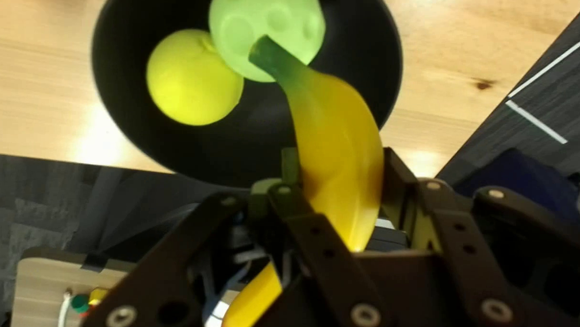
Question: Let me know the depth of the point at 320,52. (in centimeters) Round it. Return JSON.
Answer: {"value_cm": 25}

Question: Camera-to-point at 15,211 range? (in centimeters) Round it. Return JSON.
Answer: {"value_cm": 141}

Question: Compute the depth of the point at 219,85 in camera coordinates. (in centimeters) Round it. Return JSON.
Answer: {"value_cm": 21}

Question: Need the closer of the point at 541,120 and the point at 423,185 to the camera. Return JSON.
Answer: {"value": "point at 423,185"}

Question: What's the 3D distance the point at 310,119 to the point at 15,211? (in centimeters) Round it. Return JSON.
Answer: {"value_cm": 170}

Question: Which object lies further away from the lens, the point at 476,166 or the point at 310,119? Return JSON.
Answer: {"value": "point at 476,166"}

